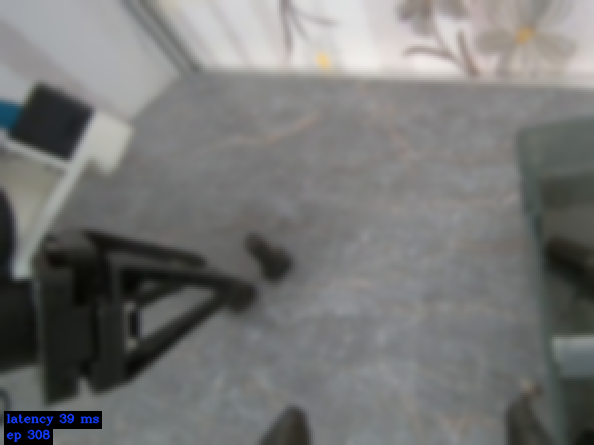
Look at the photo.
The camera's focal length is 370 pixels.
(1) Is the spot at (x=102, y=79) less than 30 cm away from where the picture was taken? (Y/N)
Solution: N
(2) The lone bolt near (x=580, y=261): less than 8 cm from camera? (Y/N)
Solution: N
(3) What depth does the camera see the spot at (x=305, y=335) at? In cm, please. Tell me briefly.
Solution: Around 29.3 cm.
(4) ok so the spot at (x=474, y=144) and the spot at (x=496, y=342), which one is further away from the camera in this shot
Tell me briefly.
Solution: The spot at (x=474, y=144) is the farther one.
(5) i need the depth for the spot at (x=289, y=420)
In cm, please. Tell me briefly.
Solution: 8.9 cm, roughly.
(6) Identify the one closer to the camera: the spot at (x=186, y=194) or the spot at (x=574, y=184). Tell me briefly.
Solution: The spot at (x=574, y=184), it seems.
